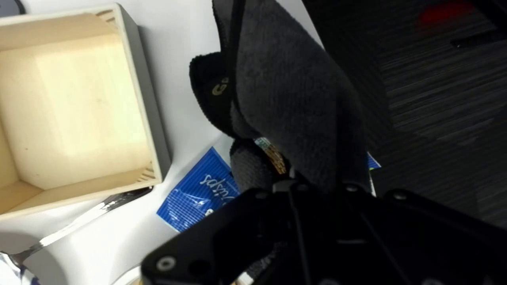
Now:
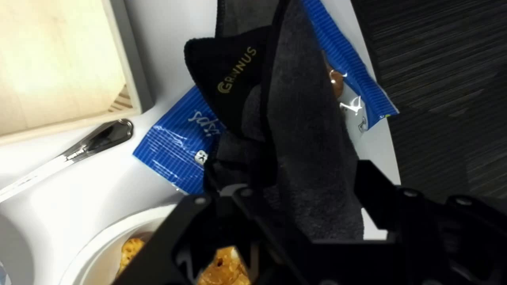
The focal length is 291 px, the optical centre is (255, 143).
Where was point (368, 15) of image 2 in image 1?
[376, 47]
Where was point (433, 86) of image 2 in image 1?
[441, 115]
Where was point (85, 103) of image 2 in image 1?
[118, 165]
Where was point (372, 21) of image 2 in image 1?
[380, 53]
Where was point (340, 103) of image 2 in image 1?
hidden
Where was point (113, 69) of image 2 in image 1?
[141, 137]
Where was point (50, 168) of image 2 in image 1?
[88, 217]
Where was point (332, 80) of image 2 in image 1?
hidden
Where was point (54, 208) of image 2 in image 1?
[88, 248]
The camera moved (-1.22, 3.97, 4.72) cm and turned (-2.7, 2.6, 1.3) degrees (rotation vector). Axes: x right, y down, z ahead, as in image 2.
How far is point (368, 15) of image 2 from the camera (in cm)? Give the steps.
Same point in image 1: (376, 47)
Lens distortion: small
Corrected for the turn = (376, 47) rotated by (2.7, -2.6, -1.3) degrees = (360, 31)
Parallax in y = 31 − 15 = 16 px
Pixels from centre = 31 − 143 = -112 px
Depth = (focal length × move down − pixels from centre × move ahead) ÷ parallax = (291 × 3.97 − (-112) × 4.72) ÷ 16 = (1155.27 − (-528.64)) ÷ 16 = 1683.91 ÷ 16 = 105.2 cm
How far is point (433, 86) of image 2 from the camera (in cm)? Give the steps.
Same point in image 1: (441, 115)
Lens distortion: small
Corrected for the turn = (441, 115) rotated by (2.7, -2.6, -1.3) degrees = (423, 98)
Parallax in y = 98 − 86 = 12 px
Pixels from centre = 98 − 143 = -45 px
Depth = (focal length × move down − pixels from centre × move ahead) ÷ parallax = (291 × 3.97 − (-45) × 4.72) ÷ 12 = (1155.27 − (-212.4)) ÷ 12 = 1367.67 ÷ 12 = 114.0 cm
